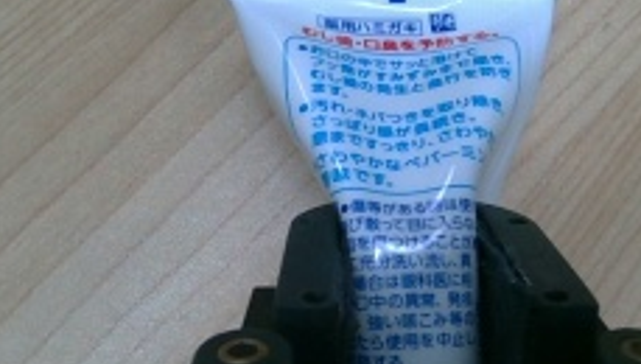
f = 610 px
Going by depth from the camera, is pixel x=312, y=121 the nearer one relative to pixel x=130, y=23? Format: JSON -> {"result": true}
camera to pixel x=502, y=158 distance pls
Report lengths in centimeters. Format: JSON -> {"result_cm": 11.9}
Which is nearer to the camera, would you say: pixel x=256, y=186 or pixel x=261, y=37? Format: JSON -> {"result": "pixel x=261, y=37"}
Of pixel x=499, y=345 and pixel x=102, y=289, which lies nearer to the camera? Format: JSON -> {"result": "pixel x=499, y=345"}
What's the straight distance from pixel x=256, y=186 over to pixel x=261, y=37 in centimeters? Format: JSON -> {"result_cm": 3.6}
